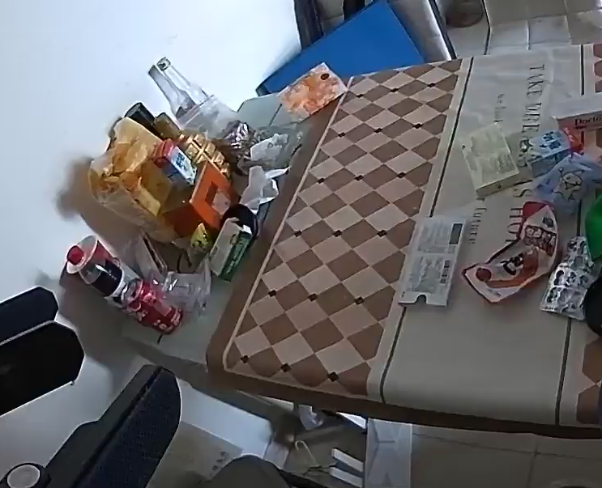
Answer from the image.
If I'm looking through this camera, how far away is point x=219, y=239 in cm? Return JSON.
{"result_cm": 74.8}
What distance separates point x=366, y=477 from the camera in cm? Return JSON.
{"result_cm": 125.8}
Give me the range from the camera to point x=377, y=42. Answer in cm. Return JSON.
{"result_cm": 107.8}
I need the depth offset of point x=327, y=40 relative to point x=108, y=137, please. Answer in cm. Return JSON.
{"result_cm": 25.2}
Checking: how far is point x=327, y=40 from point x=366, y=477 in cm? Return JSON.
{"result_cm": 111.6}
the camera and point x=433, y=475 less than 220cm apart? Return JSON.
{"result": true}
